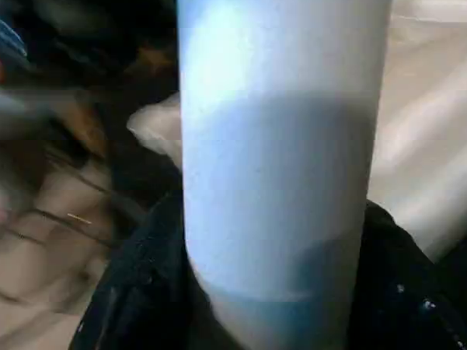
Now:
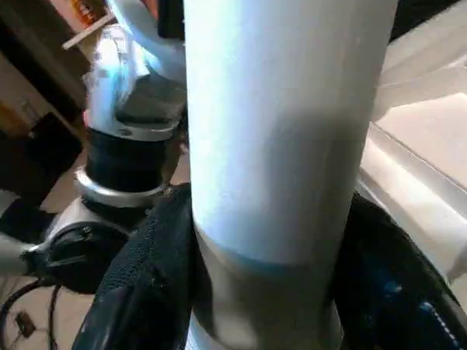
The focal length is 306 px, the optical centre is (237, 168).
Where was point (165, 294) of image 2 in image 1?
on the gripper
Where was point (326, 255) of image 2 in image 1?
on the gripper
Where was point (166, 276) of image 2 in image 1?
on the gripper
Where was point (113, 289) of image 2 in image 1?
on the gripper
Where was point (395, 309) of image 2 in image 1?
on the gripper
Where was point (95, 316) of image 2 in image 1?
on the gripper
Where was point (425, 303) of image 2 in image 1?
on the gripper
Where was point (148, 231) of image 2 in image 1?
on the gripper
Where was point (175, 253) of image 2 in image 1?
on the gripper
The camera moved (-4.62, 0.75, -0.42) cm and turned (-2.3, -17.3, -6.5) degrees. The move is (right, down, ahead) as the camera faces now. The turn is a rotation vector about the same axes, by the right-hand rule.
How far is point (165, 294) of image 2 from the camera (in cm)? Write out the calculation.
Match in image 1: it moves with the camera, so can't triangulate
Depth ≈ 6.2 cm
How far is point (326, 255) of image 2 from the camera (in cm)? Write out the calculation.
Match in image 1: it moves with the camera, so can't triangulate
Depth ≈ 7.1 cm
